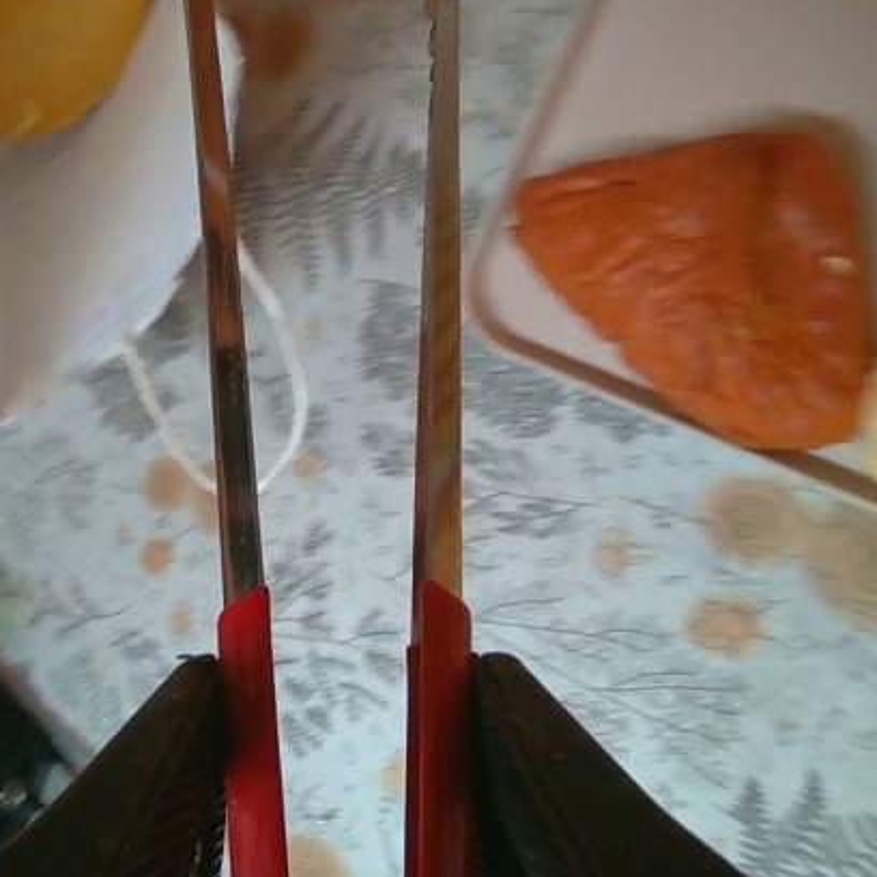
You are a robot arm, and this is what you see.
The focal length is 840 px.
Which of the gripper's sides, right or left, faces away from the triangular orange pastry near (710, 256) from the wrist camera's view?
left

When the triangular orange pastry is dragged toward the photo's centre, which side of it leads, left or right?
left

